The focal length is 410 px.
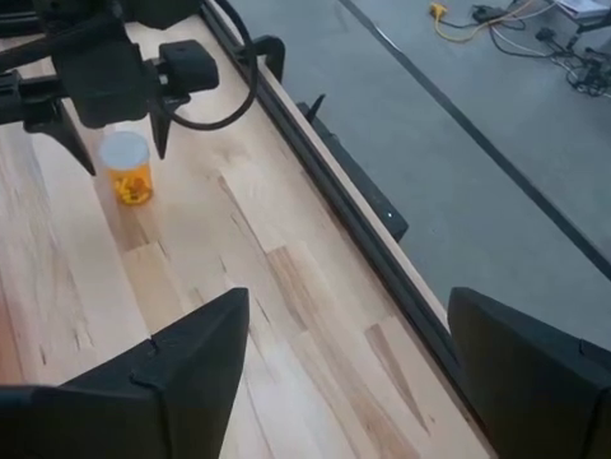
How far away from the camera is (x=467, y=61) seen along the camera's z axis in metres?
2.378

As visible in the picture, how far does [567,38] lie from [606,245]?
162.4 centimetres

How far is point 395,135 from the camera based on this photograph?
75.22 inches

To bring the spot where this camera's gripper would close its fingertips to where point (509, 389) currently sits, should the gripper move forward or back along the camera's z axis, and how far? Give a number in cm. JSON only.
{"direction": "back", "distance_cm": 3.1}

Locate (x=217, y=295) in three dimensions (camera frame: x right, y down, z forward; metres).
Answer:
(-0.085, 0.063, 0.396)

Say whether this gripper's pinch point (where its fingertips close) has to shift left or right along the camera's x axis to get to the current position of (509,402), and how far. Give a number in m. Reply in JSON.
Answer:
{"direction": "right", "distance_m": 0.027}

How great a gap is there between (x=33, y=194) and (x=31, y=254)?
0.237ft

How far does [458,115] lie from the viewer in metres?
2.080

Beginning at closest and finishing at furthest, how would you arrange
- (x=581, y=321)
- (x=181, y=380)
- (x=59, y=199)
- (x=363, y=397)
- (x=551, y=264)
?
1. (x=181, y=380)
2. (x=363, y=397)
3. (x=59, y=199)
4. (x=581, y=321)
5. (x=551, y=264)

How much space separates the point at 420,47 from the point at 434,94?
0.411 metres

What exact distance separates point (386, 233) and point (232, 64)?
0.338 m

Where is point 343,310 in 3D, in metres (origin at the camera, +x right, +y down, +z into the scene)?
(0.037, 0.080, 0.409)

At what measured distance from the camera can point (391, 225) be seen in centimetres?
86.7

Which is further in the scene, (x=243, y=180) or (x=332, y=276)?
(x=243, y=180)

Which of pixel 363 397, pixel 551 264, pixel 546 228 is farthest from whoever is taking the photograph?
pixel 546 228

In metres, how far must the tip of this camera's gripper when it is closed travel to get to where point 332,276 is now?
0.322

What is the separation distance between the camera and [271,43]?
58.7 cm

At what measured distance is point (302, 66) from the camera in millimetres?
2073

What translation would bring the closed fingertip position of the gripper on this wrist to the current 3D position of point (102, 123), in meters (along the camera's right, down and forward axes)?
(-0.159, -0.096, 0.191)

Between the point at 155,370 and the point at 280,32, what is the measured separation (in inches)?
94.56

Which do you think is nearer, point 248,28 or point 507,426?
point 507,426

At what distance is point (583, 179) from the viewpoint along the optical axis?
197.0 cm

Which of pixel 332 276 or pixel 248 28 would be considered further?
pixel 248 28

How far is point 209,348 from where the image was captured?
0.076 meters

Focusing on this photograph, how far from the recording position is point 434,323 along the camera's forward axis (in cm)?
40.0

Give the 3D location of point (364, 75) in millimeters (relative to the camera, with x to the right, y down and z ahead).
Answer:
(306, -791, 2128)

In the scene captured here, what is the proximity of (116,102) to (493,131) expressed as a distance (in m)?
2.102
